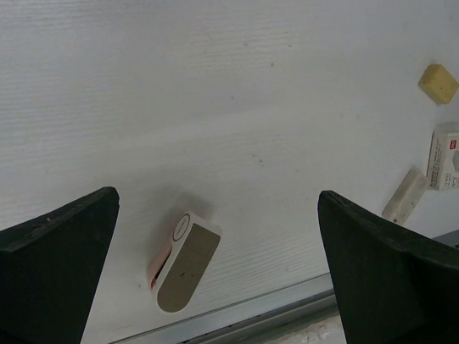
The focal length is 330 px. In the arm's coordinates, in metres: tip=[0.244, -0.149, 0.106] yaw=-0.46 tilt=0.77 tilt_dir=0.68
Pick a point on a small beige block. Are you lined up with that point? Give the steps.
Small beige block: pixel (438, 82)
Where the gripper would land if lowered vertically: (171, 156)
Offset right in the image ≈ 0.235 m
Offset up in the image ≈ 0.054 m
Image right, in the arm's axes = (cos(yaw), sin(yaw)) = (cos(-0.46), sin(-0.46)) = (0.896, -0.444)
Image up, in the arm's axes = (-sin(yaw), cos(yaw)) = (0.444, 0.896)
Move = offset right * image right + offset up * image up = 0.235 * (0.896, -0.444) + 0.054 * (0.444, 0.896) = (0.235, -0.056) m
New position = tip + move = (0.244, -0.149) + (0.235, -0.056) = (0.479, -0.205) m
Length of the move = sqrt(0.235^2 + (-0.056)^2) = 0.242 m
Lined up (within 0.02 m)? 0.242 >= 0.02, so no
